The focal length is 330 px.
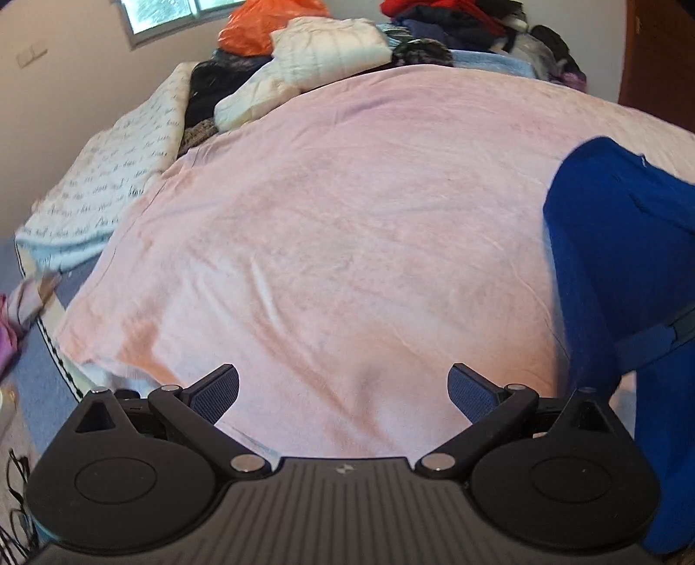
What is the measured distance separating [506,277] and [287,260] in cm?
18.5

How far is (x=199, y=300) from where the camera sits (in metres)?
0.258

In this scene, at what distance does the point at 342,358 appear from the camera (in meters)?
0.213

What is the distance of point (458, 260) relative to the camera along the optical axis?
254 mm

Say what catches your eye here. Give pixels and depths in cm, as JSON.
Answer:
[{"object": "pink blanket", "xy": [330, 244], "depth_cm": 28.3}, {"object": "blue garment", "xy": [617, 270], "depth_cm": 20.8}, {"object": "white script-printed cloth", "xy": [113, 183], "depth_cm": 50.3}]

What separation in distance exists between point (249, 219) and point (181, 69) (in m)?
0.805

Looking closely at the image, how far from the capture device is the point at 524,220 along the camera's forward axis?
27.2cm

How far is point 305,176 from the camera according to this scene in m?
0.360

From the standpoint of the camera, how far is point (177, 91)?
666mm

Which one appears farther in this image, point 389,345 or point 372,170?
point 372,170

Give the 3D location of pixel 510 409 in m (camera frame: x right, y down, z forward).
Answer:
(0.047, 0.034, 0.077)

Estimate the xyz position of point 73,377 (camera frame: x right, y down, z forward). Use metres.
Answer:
(-0.307, 0.102, 0.264)

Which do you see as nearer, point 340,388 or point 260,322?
point 340,388

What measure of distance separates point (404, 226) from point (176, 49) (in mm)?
2048

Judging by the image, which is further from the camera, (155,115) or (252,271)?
(155,115)

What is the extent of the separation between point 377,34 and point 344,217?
0.664 metres

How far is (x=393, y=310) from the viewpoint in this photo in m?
0.233

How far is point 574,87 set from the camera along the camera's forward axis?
1359mm
